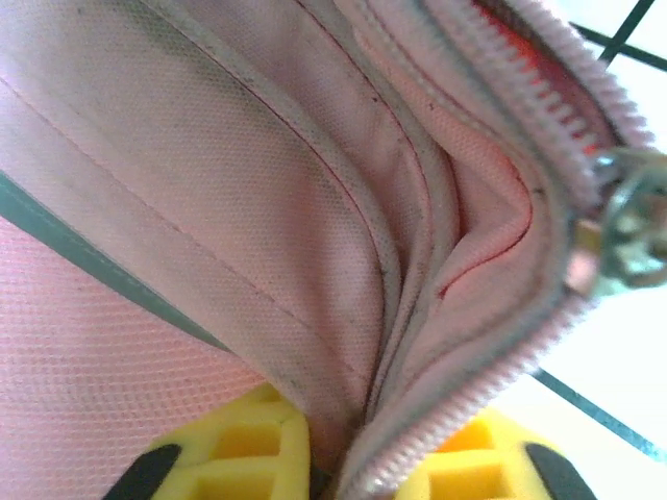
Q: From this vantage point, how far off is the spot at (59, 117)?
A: Estimated at 108 mm.
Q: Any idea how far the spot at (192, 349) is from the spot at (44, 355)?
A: It comes to 37 mm.
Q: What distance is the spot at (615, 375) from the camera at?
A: About 116 mm from the camera.
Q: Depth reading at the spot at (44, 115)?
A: Somewhere near 108 mm.
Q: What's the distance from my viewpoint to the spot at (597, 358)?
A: The depth is 118 mm.
